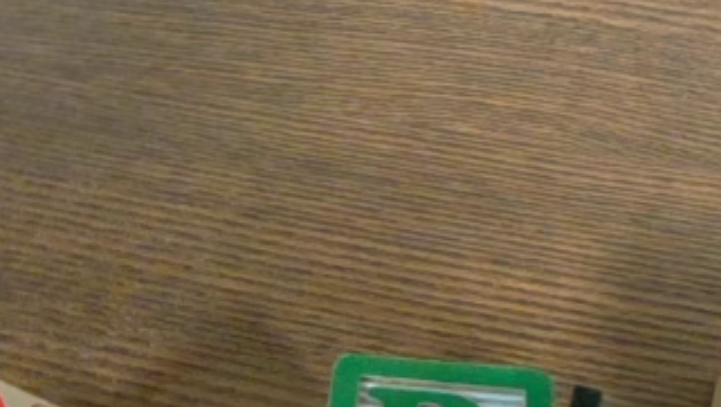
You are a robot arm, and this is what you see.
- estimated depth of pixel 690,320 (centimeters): 13.2
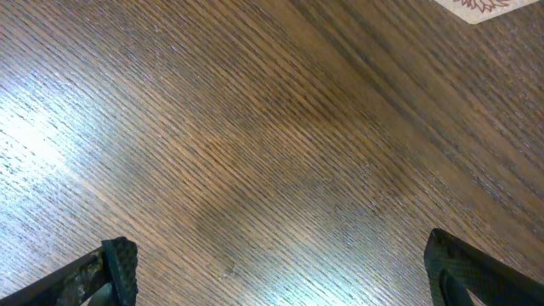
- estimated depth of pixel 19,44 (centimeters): 10.6
